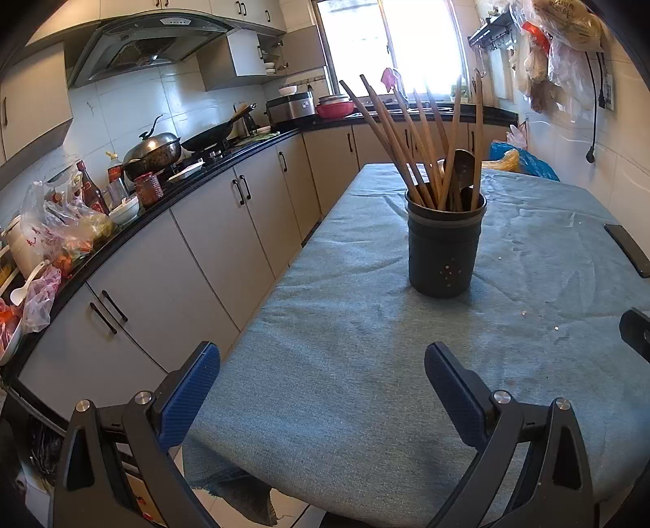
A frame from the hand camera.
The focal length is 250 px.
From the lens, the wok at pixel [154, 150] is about 78.0 centimeters away.
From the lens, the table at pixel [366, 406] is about 17.3 centimeters away.
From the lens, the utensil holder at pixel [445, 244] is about 20.5 centimeters away.
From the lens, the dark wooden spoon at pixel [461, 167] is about 21.2 centimeters away.
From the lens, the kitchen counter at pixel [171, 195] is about 72.9 centimeters away.
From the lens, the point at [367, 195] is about 48.2 centimeters away.
